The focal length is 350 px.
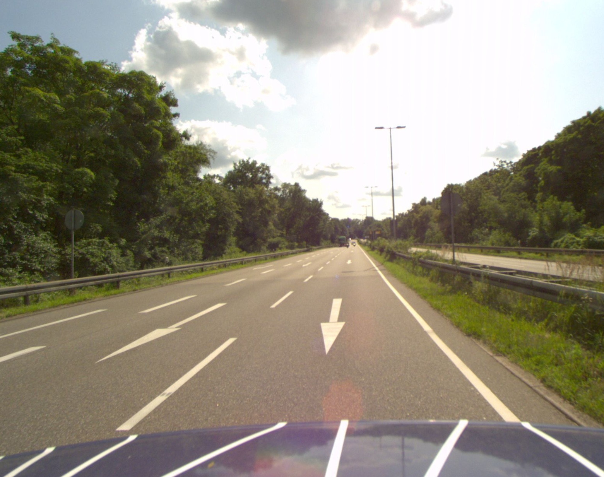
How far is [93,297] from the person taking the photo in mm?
13621

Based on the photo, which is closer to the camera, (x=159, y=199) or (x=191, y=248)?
(x=159, y=199)

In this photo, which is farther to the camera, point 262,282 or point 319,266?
point 319,266

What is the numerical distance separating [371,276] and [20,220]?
1507cm

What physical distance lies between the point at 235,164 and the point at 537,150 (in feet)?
163

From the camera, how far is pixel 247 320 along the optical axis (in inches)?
324

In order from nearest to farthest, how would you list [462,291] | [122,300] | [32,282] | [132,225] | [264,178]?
[462,291] < [122,300] < [32,282] < [132,225] < [264,178]

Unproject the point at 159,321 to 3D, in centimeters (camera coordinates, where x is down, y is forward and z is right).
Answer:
(202, 904, -335)

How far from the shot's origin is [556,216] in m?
28.9

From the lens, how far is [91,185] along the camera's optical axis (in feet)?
65.0

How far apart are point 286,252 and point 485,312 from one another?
42.4m

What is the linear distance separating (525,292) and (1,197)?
1831 centimetres

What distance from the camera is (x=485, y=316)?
6.51m

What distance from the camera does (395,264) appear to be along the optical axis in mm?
21512

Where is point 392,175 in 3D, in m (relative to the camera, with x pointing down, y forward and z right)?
(-4.80, 26.34, 7.09)

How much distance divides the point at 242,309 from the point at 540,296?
7.22 m

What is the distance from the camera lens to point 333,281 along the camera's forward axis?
50.9ft

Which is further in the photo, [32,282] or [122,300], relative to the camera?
[32,282]

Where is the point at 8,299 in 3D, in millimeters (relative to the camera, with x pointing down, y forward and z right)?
(1667, 10617, -7810)

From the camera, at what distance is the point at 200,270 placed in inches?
940

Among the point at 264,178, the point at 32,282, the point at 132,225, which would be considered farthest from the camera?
the point at 264,178

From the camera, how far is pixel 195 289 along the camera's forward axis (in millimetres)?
15940

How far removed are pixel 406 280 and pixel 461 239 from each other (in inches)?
1901
